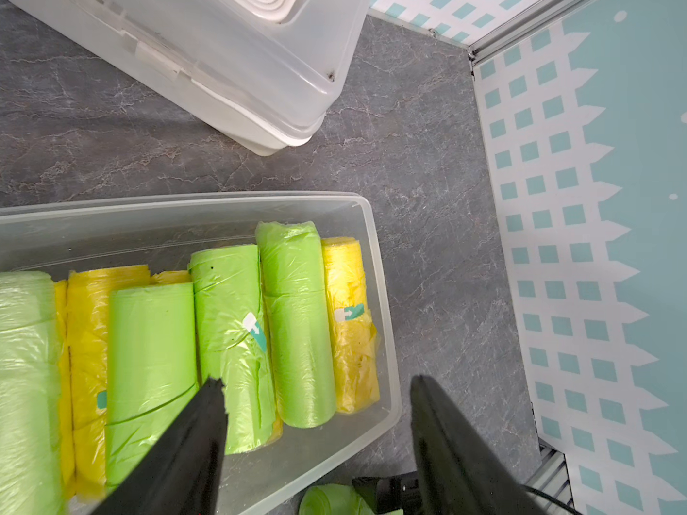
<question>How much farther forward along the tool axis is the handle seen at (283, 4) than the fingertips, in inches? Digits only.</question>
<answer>8.2</answer>
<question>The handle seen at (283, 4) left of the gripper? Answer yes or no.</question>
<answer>Yes</answer>
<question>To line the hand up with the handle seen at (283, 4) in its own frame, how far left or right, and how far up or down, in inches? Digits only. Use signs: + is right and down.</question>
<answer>[-0.9, -4.3]</answer>
